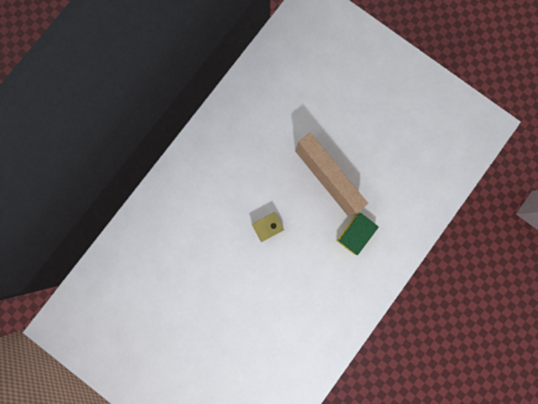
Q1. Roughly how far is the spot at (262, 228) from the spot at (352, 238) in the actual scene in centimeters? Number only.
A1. 24.4

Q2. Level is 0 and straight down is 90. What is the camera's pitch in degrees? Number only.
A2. 85

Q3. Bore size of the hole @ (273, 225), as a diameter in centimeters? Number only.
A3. 1.7

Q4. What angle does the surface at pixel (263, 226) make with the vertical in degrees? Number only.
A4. 90

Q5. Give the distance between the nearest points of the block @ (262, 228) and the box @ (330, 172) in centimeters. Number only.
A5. 15.5

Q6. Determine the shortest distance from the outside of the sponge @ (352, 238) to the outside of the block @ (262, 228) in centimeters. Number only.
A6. 15.0

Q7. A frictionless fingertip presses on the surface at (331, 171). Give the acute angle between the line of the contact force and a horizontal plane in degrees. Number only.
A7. 90

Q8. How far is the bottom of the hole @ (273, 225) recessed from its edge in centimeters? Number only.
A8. 2.4

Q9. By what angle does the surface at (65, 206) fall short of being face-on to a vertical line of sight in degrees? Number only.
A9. 90

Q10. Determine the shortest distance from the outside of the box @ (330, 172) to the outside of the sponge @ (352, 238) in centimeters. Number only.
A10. 1.2

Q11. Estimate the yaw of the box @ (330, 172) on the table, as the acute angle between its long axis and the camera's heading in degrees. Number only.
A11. 40

